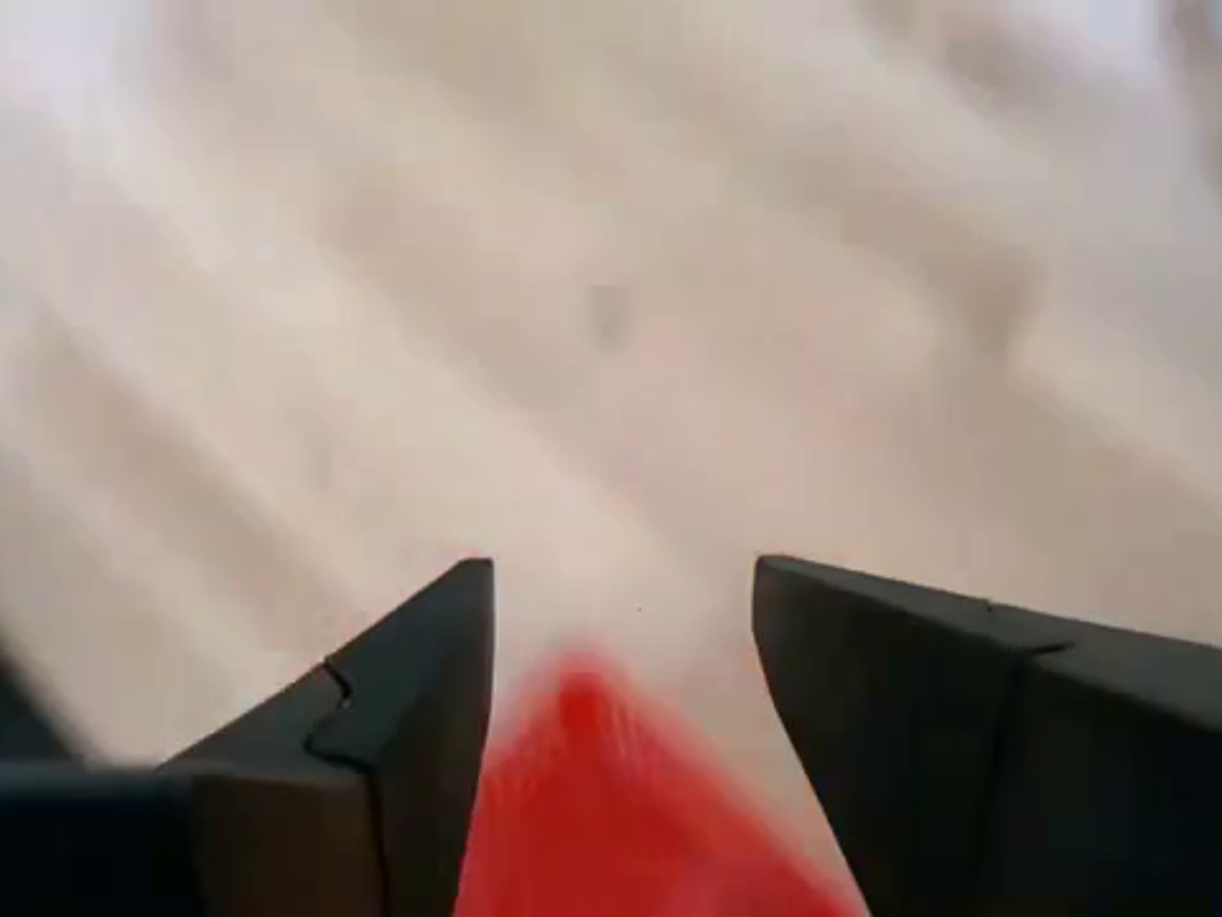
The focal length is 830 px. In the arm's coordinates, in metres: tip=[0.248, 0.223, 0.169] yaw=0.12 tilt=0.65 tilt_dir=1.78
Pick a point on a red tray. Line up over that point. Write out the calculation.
Red tray: pixel (599, 780)
Where the gripper would land: (627, 663)
Error right in the picture ≈ -0.011 m
Error up in the picture ≈ -0.038 m
Picture right, in the arm's axes = (cos(yaw), sin(yaw)) = (cos(0.12), sin(0.12)) = (0.993, 0.120)
Picture up, in the arm's axes = (-sin(yaw), cos(yaw)) = (-0.120, 0.993)
Move = error right * picture right + error up * picture up = -0.011 * (0.993, 0.120) + (-0.038) * (-0.120, 0.993) = (-0.006, -0.039) m
New position = tip + move = (0.248, 0.223) + (-0.006, -0.039) = (0.242, 0.184) m
Distance to move = sqrt((-0.006)^2 + (-0.039)^2) = 0.039 m
Lined up to begin with (within 0.02 m)? 0.039 >= 0.02, so no
